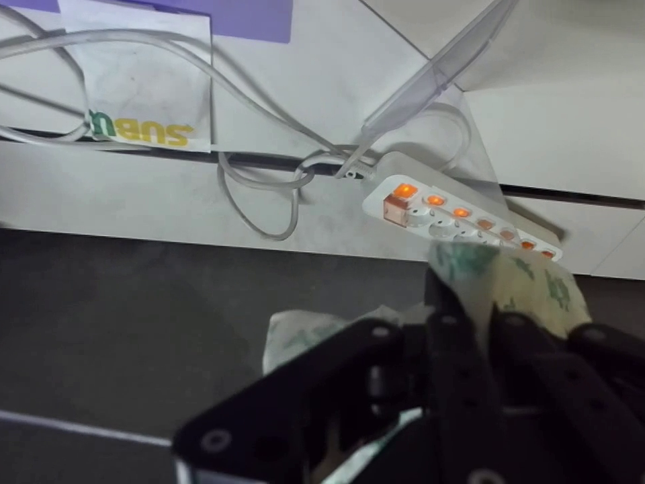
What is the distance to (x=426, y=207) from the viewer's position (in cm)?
57.7

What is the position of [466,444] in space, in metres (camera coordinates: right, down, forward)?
(0.022, 0.031, 0.074)

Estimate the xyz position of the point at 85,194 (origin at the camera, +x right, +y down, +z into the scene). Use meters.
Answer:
(-0.289, -0.058, 0.636)

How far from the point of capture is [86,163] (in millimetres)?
597

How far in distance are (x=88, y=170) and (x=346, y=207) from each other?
1.016 feet

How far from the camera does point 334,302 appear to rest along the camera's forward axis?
706 millimetres

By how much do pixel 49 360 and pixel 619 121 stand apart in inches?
28.56

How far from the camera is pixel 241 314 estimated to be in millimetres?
678

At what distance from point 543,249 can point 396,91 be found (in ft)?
1.11

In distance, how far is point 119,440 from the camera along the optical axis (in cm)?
58.1

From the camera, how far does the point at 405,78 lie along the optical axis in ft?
1.65

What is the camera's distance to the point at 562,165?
1.953 ft

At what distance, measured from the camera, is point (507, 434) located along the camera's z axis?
7.7 cm

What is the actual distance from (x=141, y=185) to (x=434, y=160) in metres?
0.36

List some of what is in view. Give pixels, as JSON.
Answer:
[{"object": "cable", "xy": [117, 35]}]

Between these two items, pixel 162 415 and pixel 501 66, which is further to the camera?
pixel 162 415

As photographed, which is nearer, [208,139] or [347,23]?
[347,23]

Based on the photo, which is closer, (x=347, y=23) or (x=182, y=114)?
(x=347, y=23)
